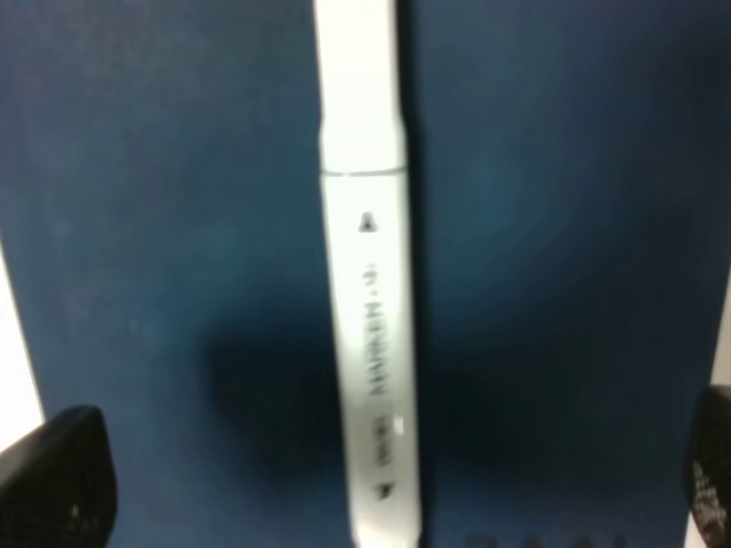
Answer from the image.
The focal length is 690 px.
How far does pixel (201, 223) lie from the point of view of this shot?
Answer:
about 14.4 centimetres
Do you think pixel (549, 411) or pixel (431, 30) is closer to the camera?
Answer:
pixel (431, 30)
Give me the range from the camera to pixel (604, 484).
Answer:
about 17.1 centimetres
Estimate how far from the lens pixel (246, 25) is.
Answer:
about 13.0 centimetres
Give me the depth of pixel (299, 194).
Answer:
about 14.2 centimetres
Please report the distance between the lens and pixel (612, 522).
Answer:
about 17.5 centimetres
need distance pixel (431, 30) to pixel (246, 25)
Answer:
about 3.4 centimetres
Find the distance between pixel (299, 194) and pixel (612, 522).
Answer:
about 11.3 centimetres
